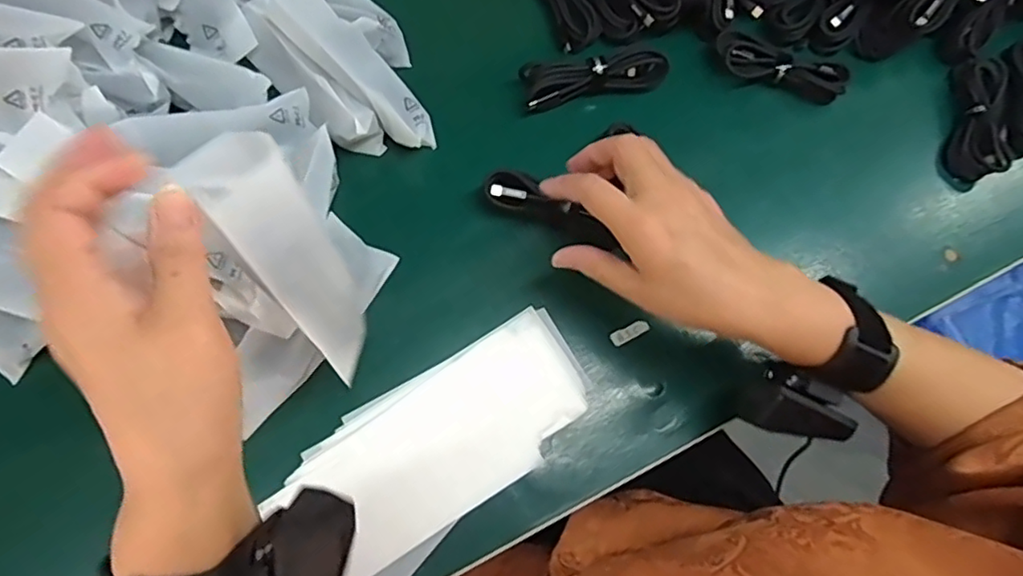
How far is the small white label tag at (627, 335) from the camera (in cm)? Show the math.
Edge pixels: (610, 342), (648, 323)
Actual span: about 3.0 cm
Span in pixels = sqrt((648 - 610)^2 + (342 - 323)^2) = 42 px
Focal length: about 600 px
Depth = focal length * actual span / span in pixels = 600 * 3.0 / 42 = 42.9 cm
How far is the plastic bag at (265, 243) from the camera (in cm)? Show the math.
Edge pixels: (185, 157), (353, 378)
Actual span: about 14.2 cm
Span in pixels = sqrt((353 - 185)^2 + (378 - 157)^2) = 278 px
Depth = focal length * actual span / span in pixels = 600 * 14.2 / 278 = 30.6 cm
